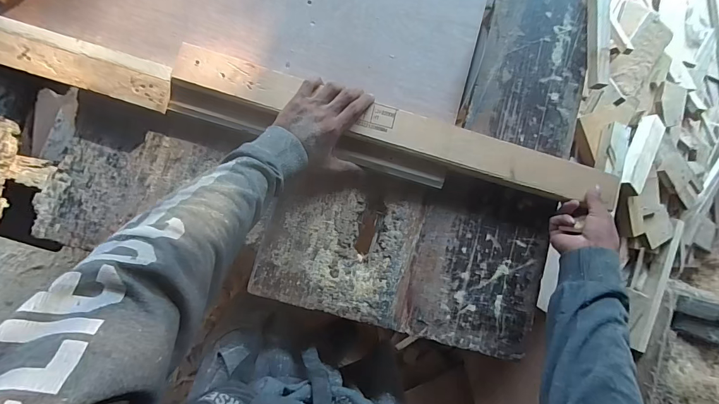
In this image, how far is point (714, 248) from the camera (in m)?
1.462

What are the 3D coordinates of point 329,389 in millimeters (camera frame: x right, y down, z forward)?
(-36, 228, 440)

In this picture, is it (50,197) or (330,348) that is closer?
(50,197)

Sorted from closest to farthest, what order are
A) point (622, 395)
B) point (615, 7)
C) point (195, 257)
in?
point (195, 257) < point (622, 395) < point (615, 7)

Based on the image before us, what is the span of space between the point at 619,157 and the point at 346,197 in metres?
0.892

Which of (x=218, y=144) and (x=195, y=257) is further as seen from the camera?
(x=218, y=144)

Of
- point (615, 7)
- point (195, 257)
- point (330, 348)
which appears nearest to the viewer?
point (195, 257)

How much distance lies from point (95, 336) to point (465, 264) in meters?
0.480

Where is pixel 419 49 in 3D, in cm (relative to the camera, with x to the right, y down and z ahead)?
(9.8, -24.8, 59.0)

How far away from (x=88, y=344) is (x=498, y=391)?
52.06 inches

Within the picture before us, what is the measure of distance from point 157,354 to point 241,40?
0.483m

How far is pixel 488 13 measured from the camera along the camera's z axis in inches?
24.33

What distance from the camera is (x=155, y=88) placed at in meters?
0.511

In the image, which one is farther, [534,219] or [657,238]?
[657,238]

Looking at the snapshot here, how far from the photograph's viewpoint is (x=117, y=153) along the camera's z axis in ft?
1.780

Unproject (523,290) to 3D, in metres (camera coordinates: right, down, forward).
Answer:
(0.262, 0.141, 0.578)

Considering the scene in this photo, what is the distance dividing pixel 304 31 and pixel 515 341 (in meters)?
0.594

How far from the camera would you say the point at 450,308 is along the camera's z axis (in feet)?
1.854

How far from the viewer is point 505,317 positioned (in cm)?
57.2

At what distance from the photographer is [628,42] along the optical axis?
3.641 ft

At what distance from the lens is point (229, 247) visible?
1.242 ft

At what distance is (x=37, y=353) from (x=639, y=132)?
55.15 inches

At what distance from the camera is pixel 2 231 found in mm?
542
